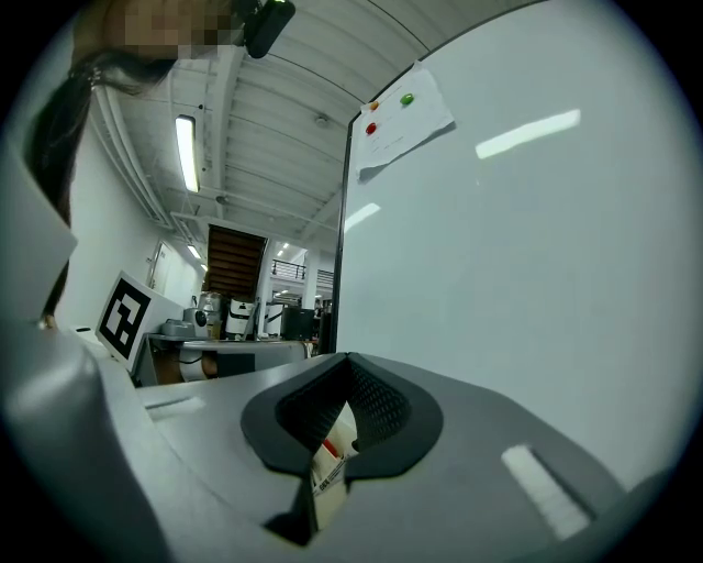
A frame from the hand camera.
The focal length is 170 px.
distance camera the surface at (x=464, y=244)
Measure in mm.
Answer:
128mm.
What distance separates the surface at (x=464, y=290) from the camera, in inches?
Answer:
4.8in.
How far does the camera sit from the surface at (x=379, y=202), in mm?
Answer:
226mm.
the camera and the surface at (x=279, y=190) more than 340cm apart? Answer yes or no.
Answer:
No.
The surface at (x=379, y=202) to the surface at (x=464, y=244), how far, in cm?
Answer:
13.9cm.
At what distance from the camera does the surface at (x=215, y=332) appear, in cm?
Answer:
237.1cm.
